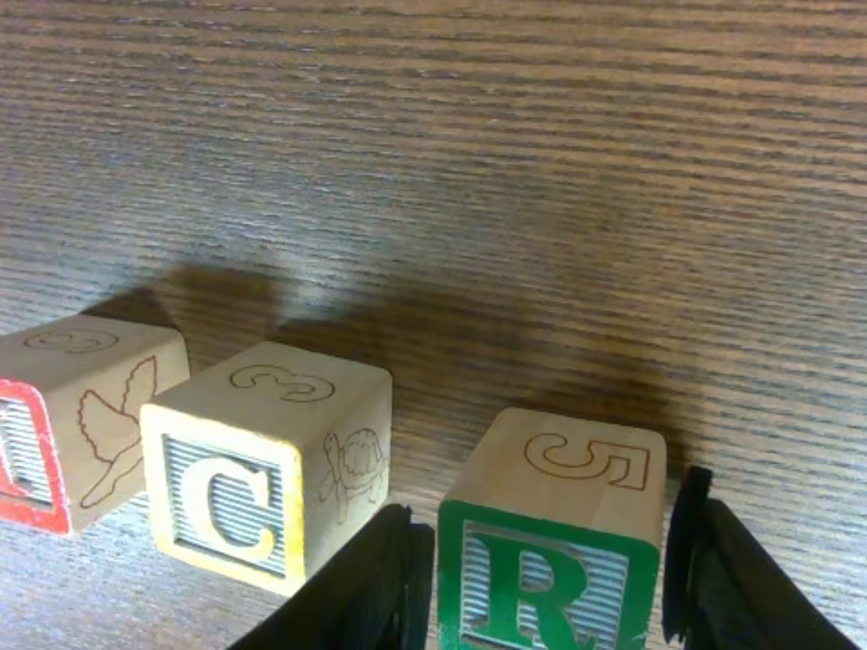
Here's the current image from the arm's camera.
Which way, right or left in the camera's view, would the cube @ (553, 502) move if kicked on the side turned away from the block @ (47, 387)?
Left
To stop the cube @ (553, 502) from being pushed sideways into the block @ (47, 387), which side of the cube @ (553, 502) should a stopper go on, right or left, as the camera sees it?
Left
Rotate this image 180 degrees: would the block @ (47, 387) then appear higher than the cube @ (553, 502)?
No
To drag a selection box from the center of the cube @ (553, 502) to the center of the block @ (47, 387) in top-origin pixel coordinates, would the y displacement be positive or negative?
Negative
